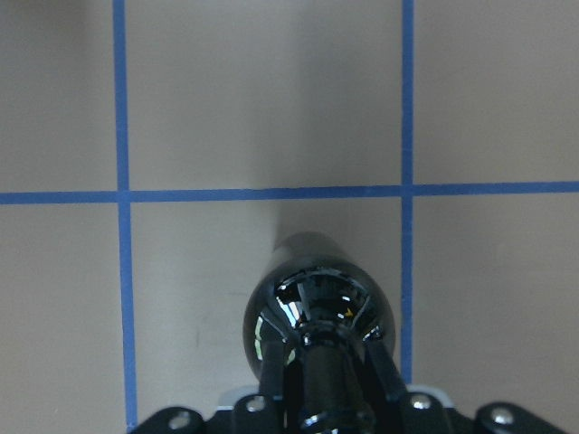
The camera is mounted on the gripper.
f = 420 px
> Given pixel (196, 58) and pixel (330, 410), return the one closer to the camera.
pixel (330, 410)
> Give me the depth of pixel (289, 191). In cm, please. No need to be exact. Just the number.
36
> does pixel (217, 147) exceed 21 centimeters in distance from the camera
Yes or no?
yes
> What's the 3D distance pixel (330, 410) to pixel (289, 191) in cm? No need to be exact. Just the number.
26
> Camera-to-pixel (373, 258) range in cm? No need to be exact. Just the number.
36
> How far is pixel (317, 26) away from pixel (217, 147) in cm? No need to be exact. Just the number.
13
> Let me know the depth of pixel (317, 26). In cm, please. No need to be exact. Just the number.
35
